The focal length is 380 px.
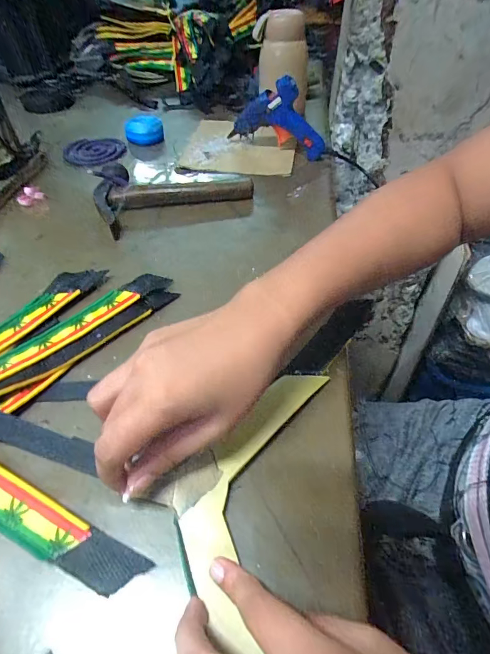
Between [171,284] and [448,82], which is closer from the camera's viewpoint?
[171,284]

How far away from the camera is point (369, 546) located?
32.6 centimetres

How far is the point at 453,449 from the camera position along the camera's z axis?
1.186ft

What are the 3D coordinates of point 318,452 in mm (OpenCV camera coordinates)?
(49, 84, 254)

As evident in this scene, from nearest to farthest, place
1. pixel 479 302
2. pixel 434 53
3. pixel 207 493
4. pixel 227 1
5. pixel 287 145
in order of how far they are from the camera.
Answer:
pixel 207 493 → pixel 434 53 → pixel 287 145 → pixel 479 302 → pixel 227 1

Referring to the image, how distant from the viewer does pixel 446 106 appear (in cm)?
46.5

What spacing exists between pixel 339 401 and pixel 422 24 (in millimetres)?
418

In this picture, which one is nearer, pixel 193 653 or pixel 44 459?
pixel 193 653

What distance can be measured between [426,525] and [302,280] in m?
0.243

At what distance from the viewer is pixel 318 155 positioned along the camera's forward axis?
513 millimetres

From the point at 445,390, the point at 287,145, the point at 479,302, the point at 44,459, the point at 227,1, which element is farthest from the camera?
the point at 227,1

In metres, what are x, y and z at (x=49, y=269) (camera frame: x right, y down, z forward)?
(-0.199, -0.058, 0.385)

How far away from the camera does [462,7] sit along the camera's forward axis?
39.4 centimetres

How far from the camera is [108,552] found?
0.696 feet

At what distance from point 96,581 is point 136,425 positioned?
94mm

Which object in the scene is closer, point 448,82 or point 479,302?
point 448,82

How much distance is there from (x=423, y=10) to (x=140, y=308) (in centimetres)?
42.6

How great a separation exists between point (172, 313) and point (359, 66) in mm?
398

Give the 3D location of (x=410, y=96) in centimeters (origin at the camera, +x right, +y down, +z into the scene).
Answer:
(20.1, -27.9, 46.0)

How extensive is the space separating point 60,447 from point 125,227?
0.872ft

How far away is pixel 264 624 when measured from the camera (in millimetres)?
162

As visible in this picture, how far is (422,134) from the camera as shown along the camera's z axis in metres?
0.495

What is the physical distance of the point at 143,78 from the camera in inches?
32.91
